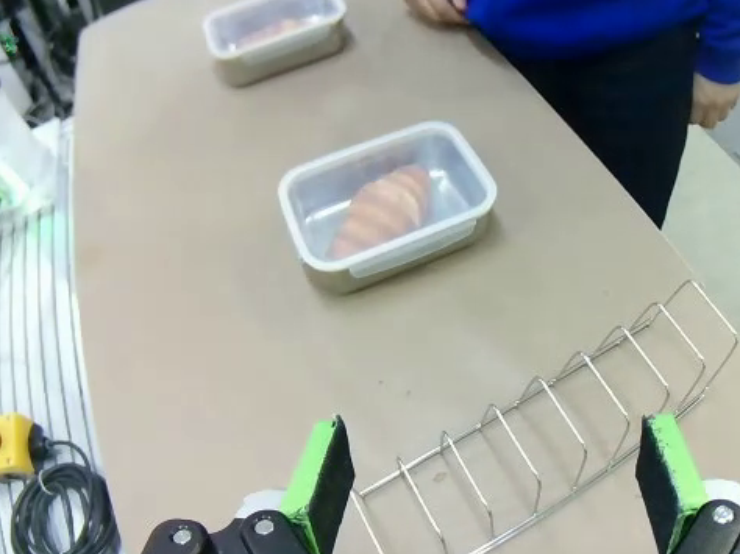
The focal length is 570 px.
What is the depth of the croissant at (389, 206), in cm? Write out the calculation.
Physical span ≈ 10.2 cm
Edge pixels: (338, 231), (430, 188)
Apparent span = √((430 - 338)² + (231 - 188)²) = 102 px
Depth = focal length × physical span / apparent span = 570 × 10.2 / 102 = 57.0 cm
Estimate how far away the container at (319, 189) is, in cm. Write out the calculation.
Physical span ≈ 19.4 cm
Edge pixels: (293, 241), (483, 166)
Apparent span = √((483 - 293)² + (241 - 166)²) = 204 px
Depth = focal length × physical span / apparent span = 570 × 19.4 / 204 = 54.2 cm
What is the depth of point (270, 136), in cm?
64.5
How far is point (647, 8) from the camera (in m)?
0.606
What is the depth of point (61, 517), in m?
0.495
